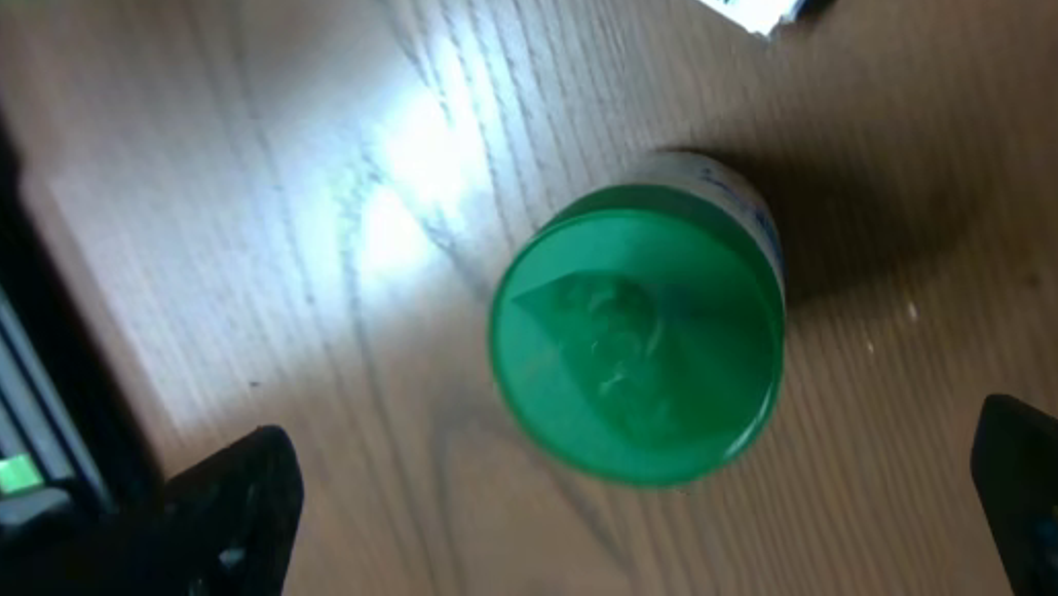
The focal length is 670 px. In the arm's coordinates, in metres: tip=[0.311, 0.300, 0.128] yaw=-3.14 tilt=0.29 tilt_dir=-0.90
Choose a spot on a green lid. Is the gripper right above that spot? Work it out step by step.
Green lid: at (635, 307)
Spot straight below the gripper: (659, 346)
Gap right in the image ~ -0.005 m
Gap up in the image ~ 0.009 m
Image right, in the arm's axes = (cos(yaw), sin(yaw)) = (cos(-3.14), sin(-3.14)) = (-1.000, -0.002)
Image up, in the arm's axes = (-sin(yaw), cos(yaw)) = (0.002, -1.000)
Move = gap right * image right + gap up * image up = -0.005 * (-1.000, -0.002) + 0.009 * (0.002, -1.000) = (0.005, -0.009) m
Target = tip + move = (0.311, 0.300) + (0.005, -0.009) = (0.316, 0.291) m
Distance to move = sqrt(0.005**2 + (-0.009)**2) = 0.010 m
Lined up (within 0.02 m)? 0.010 < 0.02, so yes
